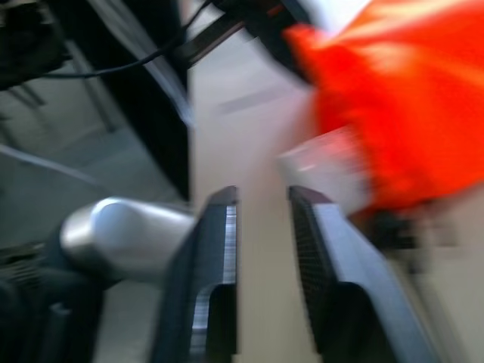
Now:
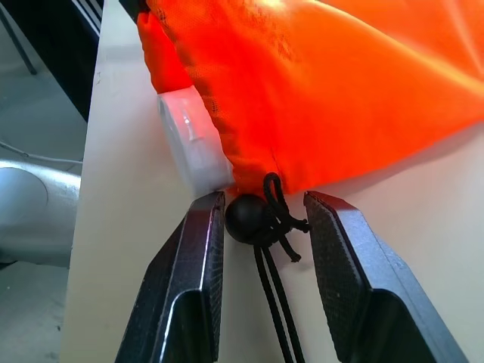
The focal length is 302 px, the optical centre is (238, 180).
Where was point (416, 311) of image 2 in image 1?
on the gripper
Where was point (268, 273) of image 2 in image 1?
hidden
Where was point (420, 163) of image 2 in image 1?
out of view
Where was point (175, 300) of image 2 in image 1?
on the gripper
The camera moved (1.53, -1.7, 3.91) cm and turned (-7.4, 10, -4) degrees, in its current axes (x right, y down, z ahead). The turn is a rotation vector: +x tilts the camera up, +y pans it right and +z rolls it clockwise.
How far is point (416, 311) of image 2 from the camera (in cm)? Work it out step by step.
Match in image 1: it moves with the camera, so can't triangulate
Depth ≈ 5.5 cm
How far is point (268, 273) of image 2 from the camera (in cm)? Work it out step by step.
Match in image 1: hidden, so can't triangulate
Depth ≈ 10.7 cm
